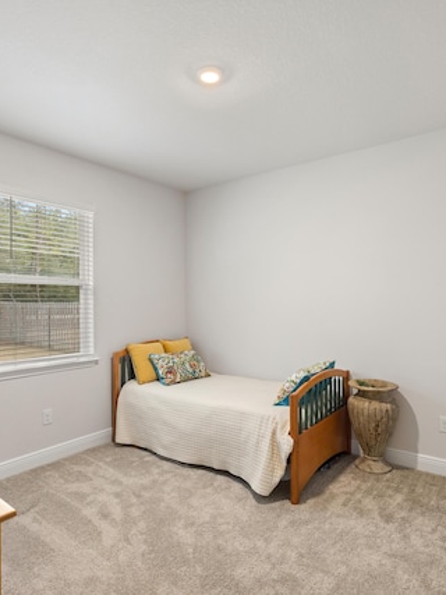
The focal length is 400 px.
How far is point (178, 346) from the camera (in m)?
4.094
